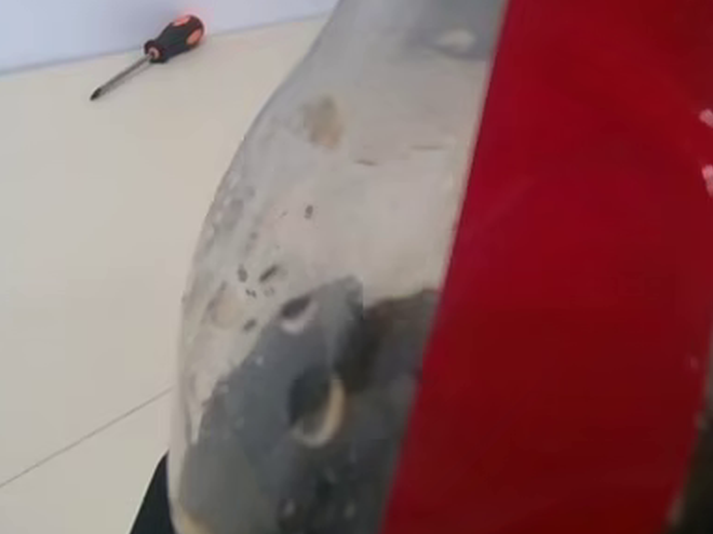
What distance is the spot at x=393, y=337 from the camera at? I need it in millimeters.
71 mm or so.
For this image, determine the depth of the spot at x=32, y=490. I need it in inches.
That's 9.5 in.
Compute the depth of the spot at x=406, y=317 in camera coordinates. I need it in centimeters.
I'd say 7.4 cm.
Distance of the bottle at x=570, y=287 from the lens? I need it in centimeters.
Roughly 6.8 cm.
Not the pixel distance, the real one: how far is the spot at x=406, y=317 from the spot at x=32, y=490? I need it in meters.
Roughly 0.209 m.
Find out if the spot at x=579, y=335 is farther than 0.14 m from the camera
No
